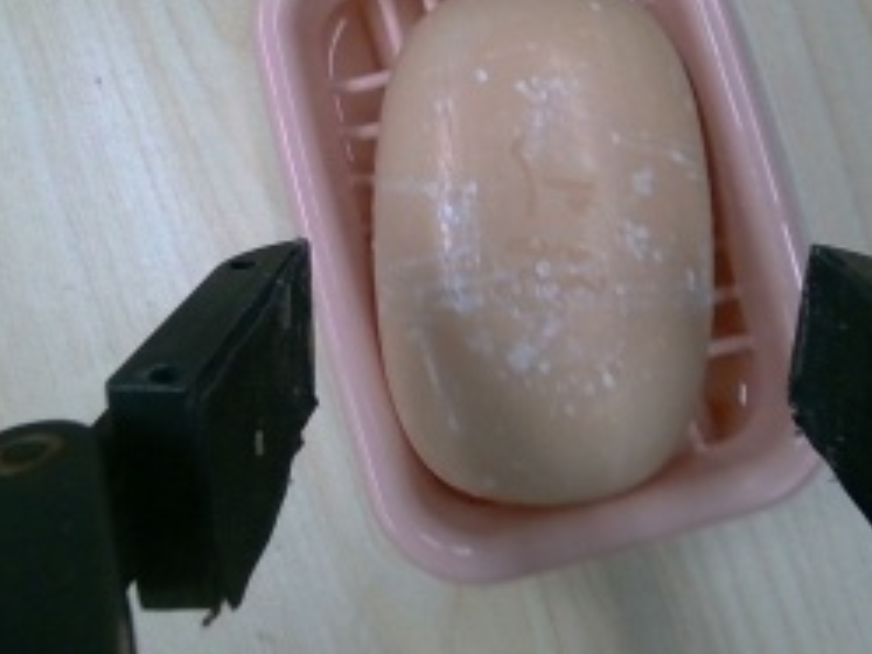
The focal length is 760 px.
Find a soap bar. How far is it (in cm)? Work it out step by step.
Position in the image: (544, 190)
Edge pixels: (377, 246), (710, 233)
Span in the image = √((710 − 377)² + (246 − 233)²) = 333 px
Actual span ≈ 5.4 cm
Distance = focal length × actual span ÷ span in the image = 760 × 5.4 ÷ 333 = 12.3 cm
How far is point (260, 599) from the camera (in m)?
0.159
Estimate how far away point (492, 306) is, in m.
0.118
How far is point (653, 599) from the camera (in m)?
0.159
